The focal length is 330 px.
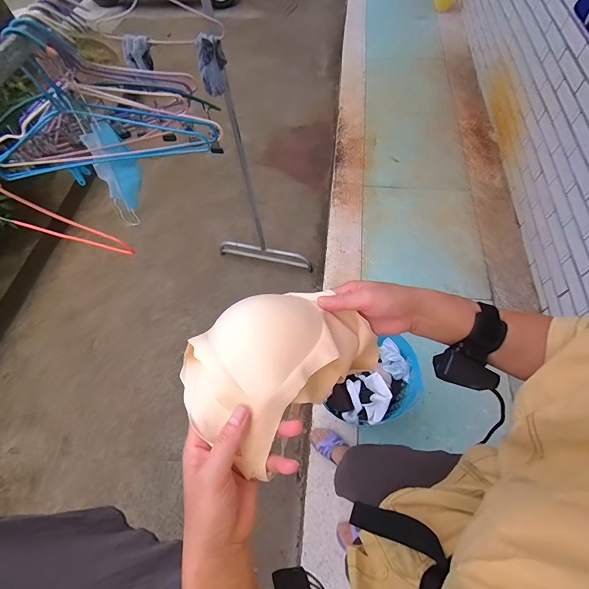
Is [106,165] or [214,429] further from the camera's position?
[106,165]

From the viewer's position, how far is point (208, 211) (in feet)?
6.564

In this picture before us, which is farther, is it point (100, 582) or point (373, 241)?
point (373, 241)

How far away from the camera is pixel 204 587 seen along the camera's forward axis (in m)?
0.256

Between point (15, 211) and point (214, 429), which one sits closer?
point (214, 429)

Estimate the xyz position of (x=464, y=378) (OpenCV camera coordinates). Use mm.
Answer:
(198, 98, 387)

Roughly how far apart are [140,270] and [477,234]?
1.987m

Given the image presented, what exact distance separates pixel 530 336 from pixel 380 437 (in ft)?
3.679

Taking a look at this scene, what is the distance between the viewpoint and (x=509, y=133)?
228.5 cm

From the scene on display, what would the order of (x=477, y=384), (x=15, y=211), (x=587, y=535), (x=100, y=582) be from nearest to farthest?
(x=587, y=535)
(x=477, y=384)
(x=100, y=582)
(x=15, y=211)

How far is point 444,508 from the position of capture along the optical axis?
0.413m

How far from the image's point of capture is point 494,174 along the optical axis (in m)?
2.233

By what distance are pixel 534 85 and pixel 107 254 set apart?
285.5 centimetres

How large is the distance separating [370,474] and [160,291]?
4.462ft

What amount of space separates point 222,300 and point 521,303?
151.8cm

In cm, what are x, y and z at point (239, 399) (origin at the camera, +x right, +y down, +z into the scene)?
(-5.0, 9.5, 30.1)

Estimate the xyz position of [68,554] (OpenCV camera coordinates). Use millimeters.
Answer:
(-396, 455, 581)

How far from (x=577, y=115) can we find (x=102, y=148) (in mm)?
2145

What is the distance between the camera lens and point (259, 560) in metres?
1.167

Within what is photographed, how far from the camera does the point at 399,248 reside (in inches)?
71.24

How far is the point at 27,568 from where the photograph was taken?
1.610 ft

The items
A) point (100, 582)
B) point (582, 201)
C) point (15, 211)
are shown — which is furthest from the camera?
point (15, 211)

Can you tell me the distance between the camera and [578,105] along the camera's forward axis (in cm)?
164.5
